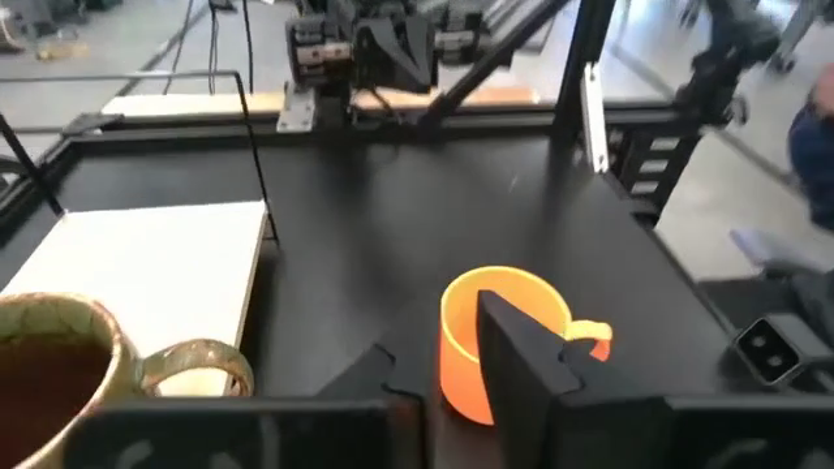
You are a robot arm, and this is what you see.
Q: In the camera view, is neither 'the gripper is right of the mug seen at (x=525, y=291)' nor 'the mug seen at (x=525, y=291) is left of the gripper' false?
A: no
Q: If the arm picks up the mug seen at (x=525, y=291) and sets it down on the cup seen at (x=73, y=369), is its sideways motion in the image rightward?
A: no
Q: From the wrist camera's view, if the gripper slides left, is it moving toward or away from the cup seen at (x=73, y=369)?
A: toward
